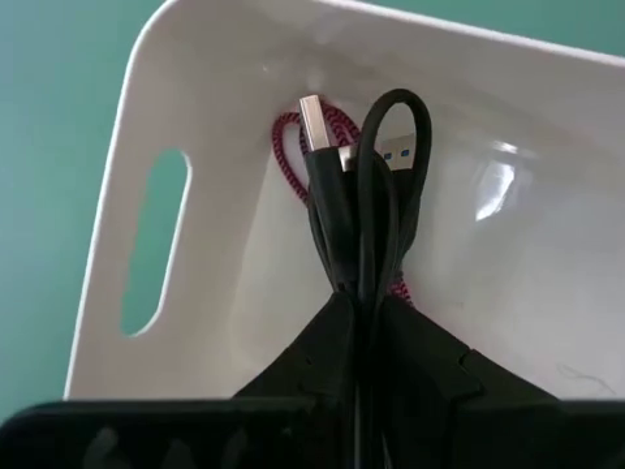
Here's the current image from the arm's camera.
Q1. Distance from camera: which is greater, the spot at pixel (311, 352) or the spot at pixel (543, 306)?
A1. the spot at pixel (543, 306)

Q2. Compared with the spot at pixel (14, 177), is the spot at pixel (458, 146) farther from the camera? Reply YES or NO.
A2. NO

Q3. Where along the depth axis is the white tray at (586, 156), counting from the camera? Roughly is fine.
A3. ~15cm

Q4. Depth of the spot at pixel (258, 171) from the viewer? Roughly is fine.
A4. ~18cm

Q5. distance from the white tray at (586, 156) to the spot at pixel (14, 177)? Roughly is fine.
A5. ~27cm

